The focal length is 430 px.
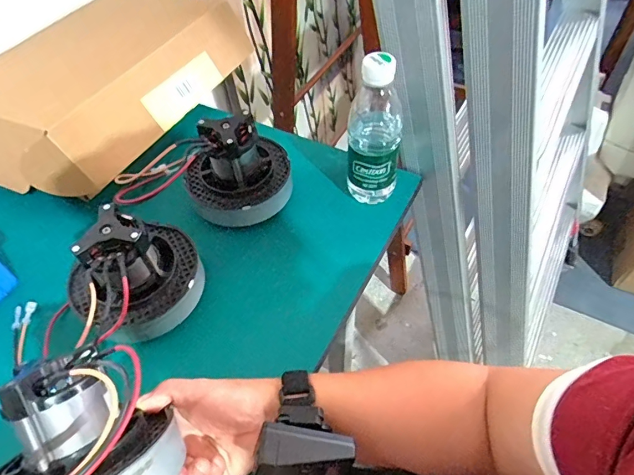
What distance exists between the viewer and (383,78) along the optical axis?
0.419 meters

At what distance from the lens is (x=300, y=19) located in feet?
4.182

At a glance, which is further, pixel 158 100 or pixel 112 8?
pixel 112 8

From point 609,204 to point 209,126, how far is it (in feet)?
4.247

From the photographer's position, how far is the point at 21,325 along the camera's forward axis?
451 millimetres

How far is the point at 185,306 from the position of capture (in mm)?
434

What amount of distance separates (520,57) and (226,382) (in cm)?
39.5

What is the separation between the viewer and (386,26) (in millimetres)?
464

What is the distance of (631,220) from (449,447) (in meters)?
1.340

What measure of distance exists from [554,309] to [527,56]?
1.074 meters

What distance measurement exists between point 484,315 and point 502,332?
0.043 meters

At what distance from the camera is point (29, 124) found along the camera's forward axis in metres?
0.493

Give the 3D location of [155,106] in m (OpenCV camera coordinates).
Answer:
(-0.217, -0.176, 0.583)

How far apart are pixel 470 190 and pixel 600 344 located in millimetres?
961

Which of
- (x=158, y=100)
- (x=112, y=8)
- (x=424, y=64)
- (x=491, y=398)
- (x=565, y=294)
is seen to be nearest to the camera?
(x=491, y=398)

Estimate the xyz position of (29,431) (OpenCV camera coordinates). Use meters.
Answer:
(-0.173, 0.117, 0.262)

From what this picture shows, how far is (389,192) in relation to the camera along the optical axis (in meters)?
0.536

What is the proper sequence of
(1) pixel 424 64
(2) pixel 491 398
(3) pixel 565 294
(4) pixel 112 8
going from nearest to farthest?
(2) pixel 491 398 < (1) pixel 424 64 < (4) pixel 112 8 < (3) pixel 565 294

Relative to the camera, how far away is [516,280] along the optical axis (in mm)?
630

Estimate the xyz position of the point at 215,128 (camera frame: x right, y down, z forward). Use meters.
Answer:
(-0.112, -0.120, 0.478)

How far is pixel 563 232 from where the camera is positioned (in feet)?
4.079

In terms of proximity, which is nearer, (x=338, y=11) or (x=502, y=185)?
(x=502, y=185)

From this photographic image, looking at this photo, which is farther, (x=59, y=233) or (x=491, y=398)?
(x=59, y=233)
